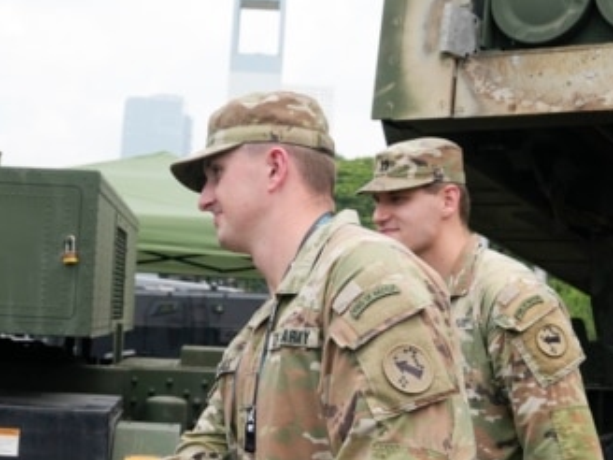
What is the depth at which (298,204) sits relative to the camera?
6.49 feet

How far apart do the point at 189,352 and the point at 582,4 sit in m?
2.52

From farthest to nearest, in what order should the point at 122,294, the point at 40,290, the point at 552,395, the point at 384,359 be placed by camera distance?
1. the point at 122,294
2. the point at 40,290
3. the point at 552,395
4. the point at 384,359

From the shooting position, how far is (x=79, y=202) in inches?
187

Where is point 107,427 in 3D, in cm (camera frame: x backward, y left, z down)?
(-466, 76, 75)

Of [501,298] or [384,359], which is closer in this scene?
[384,359]

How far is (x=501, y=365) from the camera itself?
123 inches

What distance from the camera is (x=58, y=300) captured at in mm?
4674

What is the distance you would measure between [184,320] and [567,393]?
4.90m

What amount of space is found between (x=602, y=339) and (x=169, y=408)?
5.90ft

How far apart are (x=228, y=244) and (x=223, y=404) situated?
37cm

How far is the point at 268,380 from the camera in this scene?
6.13ft

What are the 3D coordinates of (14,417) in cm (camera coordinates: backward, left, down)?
(-458, 110, 70)

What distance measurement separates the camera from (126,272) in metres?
5.68

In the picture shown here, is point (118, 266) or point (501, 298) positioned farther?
point (118, 266)

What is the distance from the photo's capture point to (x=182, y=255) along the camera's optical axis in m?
8.62

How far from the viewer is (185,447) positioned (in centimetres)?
230

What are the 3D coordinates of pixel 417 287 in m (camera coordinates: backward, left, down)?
(-1.77, -0.15, 0.08)

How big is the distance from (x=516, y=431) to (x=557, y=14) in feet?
5.16

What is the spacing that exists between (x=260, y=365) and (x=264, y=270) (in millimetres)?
152

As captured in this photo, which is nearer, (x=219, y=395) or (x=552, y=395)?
(x=219, y=395)

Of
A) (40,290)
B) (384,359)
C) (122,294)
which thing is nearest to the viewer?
(384,359)

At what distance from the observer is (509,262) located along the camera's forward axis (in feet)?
11.0
